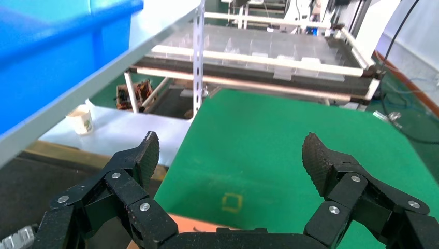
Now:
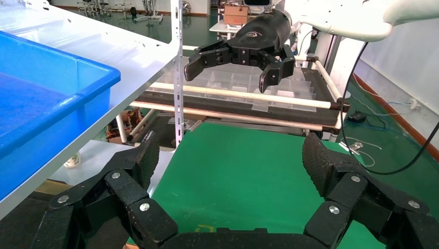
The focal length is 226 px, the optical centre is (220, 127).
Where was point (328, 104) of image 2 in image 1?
[360, 71]
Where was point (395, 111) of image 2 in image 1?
[419, 88]
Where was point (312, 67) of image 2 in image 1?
[337, 35]
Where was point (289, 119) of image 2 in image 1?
[314, 88]
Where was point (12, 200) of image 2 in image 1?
[14, 140]
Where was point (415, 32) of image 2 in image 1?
out of view
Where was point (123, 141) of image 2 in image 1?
[136, 112]
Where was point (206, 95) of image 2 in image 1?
[223, 62]
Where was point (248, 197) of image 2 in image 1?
[277, 166]
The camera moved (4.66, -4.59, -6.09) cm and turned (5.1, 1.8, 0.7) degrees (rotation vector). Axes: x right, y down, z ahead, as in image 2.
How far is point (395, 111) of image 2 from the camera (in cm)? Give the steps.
In image 1: (419, 88)
Lens distortion: small
Corrected for the turn = (419, 88) rotated by (-5.1, -1.8, -0.7) degrees = (404, 107)
Shift in x = 404 − 395 = 9 px, too small to triangulate
Estimated depth ≈ 266.7 cm
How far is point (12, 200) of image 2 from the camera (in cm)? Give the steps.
In image 1: (14, 140)
Lens distortion: small
Corrected for the turn = (14, 140) rotated by (-5.1, -1.8, -0.7) degrees = (-1, 164)
Shift in y = 164 − 200 = -36 px
Pixels from centre = 164 − 127 = 37 px
Depth = (focal length × move down − pixels from centre × move ahead) ÷ shift = (226 × (-4.59) − 37 × (-6.09)) ÷ (-36) = (-1037.34 − (-225.33)) ÷ (-36) = -812.01 ÷ (-36) = 22.6 cm
